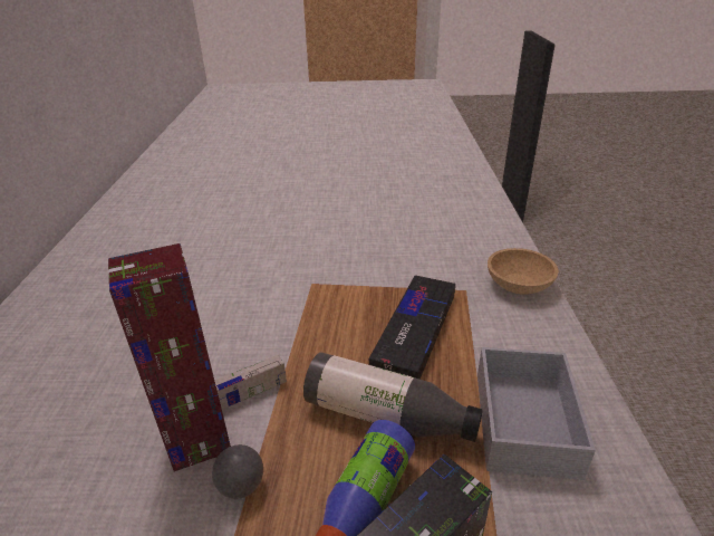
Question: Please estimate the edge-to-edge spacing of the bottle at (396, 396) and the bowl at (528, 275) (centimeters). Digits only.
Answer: 20.9

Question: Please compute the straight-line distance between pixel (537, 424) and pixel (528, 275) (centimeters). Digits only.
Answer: 25.8

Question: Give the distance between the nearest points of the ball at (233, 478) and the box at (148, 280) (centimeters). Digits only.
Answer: 1.7

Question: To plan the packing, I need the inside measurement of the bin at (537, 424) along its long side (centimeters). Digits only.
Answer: 11.0

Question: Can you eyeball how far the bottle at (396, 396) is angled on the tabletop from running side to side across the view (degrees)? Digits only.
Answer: 22

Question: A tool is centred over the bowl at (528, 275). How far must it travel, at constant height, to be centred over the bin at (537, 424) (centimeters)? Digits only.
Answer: 23.5

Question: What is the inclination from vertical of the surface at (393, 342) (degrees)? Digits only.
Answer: 90

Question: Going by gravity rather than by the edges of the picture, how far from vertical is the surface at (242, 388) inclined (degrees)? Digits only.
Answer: 1

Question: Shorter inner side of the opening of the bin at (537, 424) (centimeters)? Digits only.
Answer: 7.7

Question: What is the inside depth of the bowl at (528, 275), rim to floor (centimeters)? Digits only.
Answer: 2.7

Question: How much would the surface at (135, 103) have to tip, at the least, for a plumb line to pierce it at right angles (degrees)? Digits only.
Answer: 90

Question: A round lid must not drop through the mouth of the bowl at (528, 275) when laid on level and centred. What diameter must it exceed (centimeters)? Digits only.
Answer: 8.0

